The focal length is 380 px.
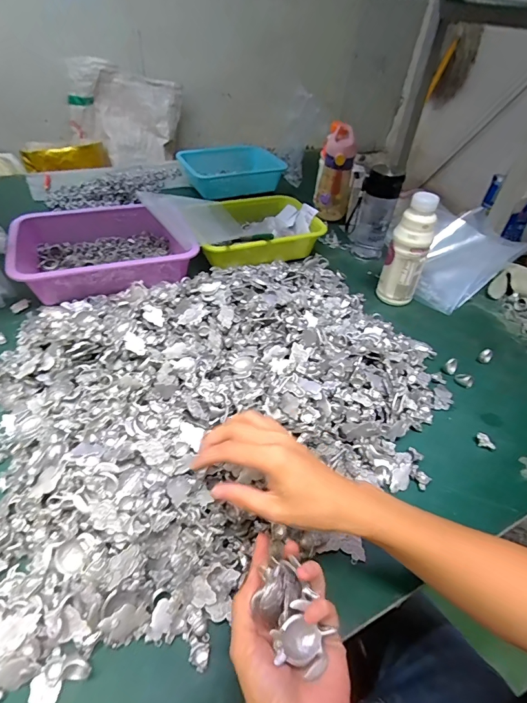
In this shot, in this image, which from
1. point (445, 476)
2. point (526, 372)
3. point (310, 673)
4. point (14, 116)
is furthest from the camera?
point (14, 116)

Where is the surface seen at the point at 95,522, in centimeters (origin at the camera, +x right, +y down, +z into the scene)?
(-14.9, 15.1, 33.5)

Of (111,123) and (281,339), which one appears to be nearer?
(281,339)

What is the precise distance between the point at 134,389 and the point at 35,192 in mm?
766

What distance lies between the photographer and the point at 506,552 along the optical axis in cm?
31.4

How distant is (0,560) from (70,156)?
1.537m

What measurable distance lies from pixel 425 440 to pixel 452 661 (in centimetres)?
25.2

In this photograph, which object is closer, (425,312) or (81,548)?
(81,548)

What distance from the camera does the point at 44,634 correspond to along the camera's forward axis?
312mm

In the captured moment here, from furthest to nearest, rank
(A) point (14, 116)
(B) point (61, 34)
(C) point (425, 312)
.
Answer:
(A) point (14, 116) > (B) point (61, 34) > (C) point (425, 312)

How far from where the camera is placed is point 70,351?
18.64 inches

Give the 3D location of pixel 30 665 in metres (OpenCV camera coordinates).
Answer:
(-0.185, 0.248, 0.300)

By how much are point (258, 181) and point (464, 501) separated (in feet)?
2.929

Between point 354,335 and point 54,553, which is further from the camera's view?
point 354,335

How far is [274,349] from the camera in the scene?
1.647ft

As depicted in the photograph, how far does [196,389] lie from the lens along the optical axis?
1.492 feet

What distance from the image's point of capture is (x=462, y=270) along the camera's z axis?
76.6cm

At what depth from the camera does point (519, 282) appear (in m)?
0.751

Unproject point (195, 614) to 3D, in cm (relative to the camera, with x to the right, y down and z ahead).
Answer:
(-6.1, 23.4, 33.8)

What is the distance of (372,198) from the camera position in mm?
762

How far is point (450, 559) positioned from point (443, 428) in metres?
0.244

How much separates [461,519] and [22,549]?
45.5 centimetres

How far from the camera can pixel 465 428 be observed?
0.520 m
